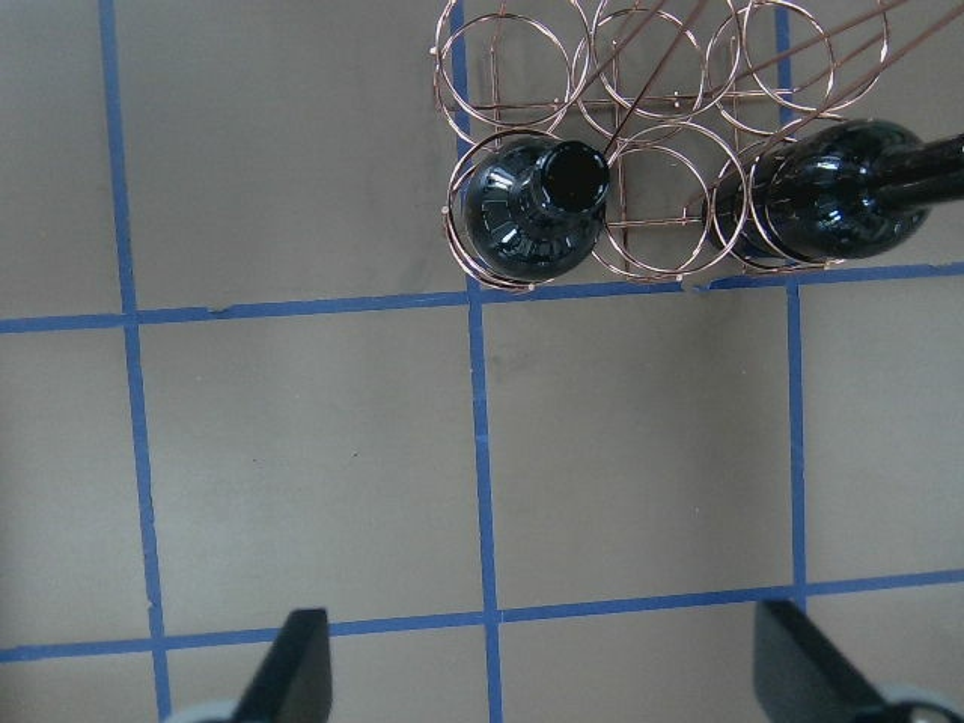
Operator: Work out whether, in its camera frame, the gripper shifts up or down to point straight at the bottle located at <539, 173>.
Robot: up
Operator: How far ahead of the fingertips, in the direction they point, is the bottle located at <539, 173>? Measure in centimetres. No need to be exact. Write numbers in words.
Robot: ten centimetres
